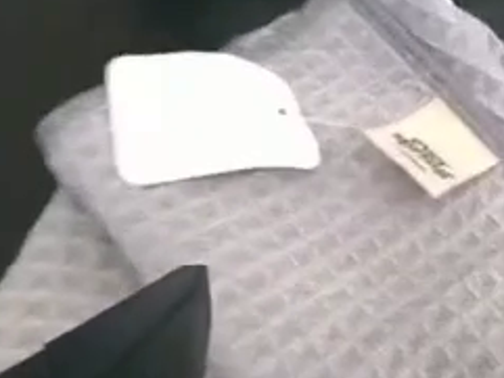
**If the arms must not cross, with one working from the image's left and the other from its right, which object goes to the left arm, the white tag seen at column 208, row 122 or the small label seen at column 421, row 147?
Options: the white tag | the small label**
the white tag

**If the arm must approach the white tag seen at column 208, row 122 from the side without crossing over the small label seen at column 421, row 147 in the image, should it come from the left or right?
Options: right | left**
left

